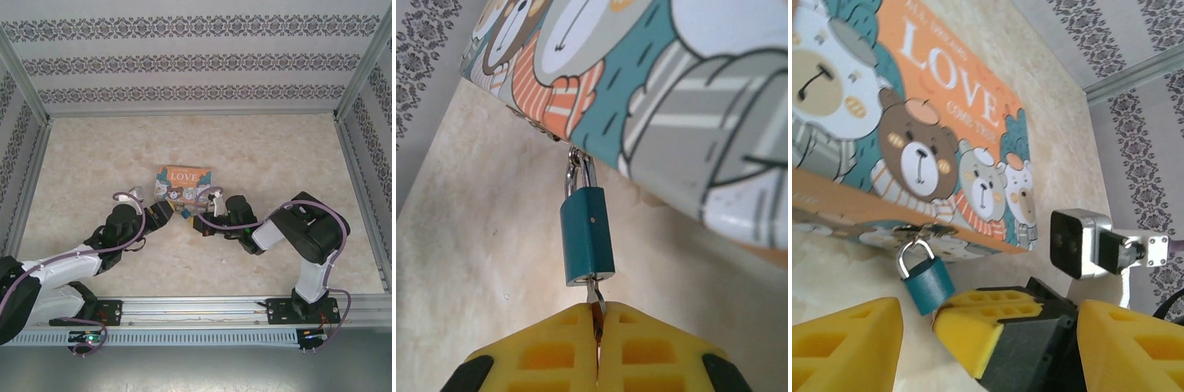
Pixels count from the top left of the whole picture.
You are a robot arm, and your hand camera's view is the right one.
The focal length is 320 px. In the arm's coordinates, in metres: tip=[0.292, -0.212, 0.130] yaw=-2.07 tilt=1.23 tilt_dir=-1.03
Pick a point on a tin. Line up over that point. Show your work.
Tin: at (936, 90)
Spot straight below the gripper: (885, 325)
Gap right in the image: about 0.006 m
Gap up in the image: about 0.121 m
Image right, in the arm's axes = (cos(yaw), sin(yaw)) = (cos(-2.07), sin(-2.07)) = (-0.479, -0.878)
Image up, in the arm's axes = (-sin(yaw), cos(yaw)) = (0.878, -0.479)
Move = gap right * image right + gap up * image up = 0.006 * (-0.479, -0.878) + 0.121 * (0.878, -0.479) = (0.103, -0.063) m
Goal = tip + move = (0.292, -0.212) + (0.103, -0.063) = (0.395, -0.275) m
Distance to move = sqrt(0.103^2 + (-0.063)^2) = 0.121 m
Lined up already (within 0.02 m)? 0.121 >= 0.02, so no
